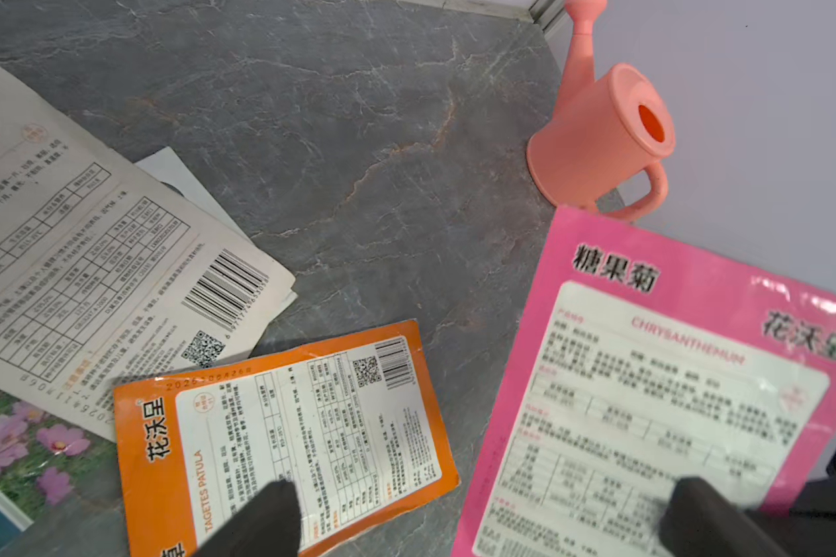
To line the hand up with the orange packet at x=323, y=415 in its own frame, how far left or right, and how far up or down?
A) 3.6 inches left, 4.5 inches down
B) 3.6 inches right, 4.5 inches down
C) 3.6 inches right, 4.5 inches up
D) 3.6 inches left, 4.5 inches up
A
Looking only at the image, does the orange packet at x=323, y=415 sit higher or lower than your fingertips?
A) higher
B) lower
A
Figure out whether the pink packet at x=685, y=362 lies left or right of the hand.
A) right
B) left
A
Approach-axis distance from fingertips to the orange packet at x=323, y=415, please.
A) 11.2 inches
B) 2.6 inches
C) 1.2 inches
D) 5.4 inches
D
